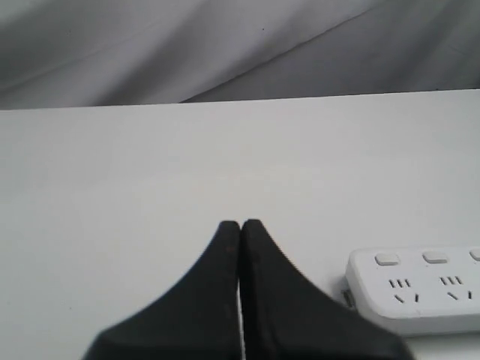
Question: Going by the picture, should the power strip be shifted left or right to make it less off-centre? Format: JSON
Answer: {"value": "left"}

Question: If an object at the centre and the power strip were listed from right to left, would the power strip be listed after or before the centre object? Format: JSON
Answer: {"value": "before"}

